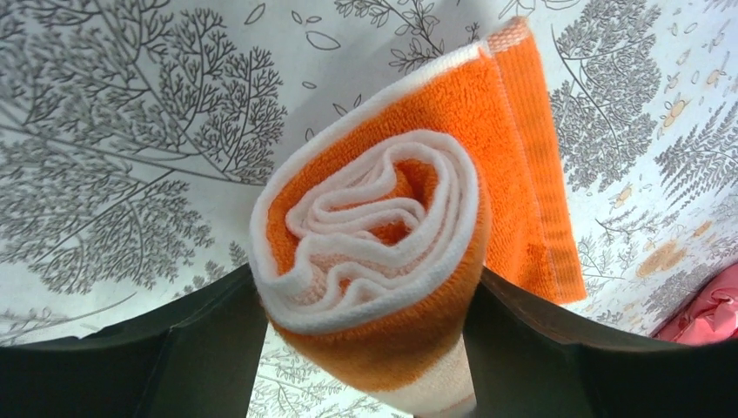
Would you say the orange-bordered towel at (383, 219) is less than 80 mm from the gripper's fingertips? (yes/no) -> yes
